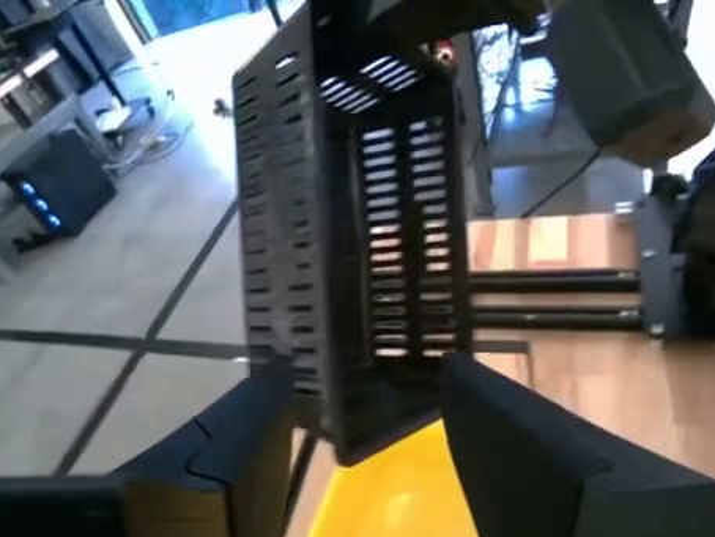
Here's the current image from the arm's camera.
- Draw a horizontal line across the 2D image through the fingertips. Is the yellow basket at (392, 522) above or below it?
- below
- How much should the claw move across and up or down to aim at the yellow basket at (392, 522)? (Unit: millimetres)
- 52 millimeters right / 278 millimeters down
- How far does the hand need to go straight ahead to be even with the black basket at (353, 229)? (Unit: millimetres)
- 154 millimeters
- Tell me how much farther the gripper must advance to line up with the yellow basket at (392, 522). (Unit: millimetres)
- 242 millimeters
